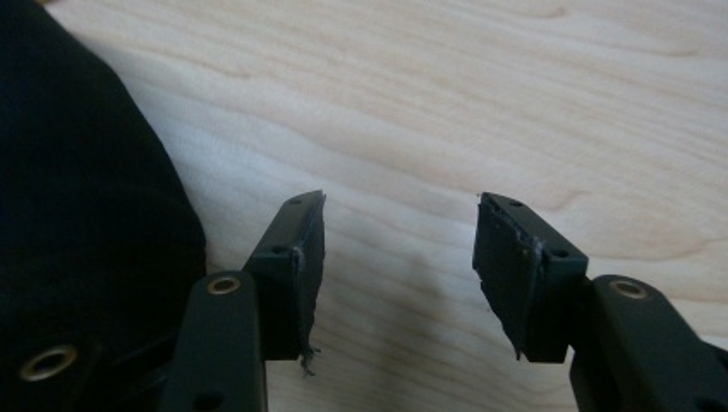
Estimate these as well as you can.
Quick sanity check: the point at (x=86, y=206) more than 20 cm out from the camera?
Nope
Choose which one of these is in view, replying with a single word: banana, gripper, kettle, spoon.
Gripper
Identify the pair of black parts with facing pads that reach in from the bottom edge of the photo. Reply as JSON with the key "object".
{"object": "gripper jaws"}
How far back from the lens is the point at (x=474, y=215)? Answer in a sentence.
The point at (x=474, y=215) has a depth from the camera of 13.7 cm.
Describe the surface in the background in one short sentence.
It is a light surface with a wood-grain pattern.
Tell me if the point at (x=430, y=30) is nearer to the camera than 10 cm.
Nope
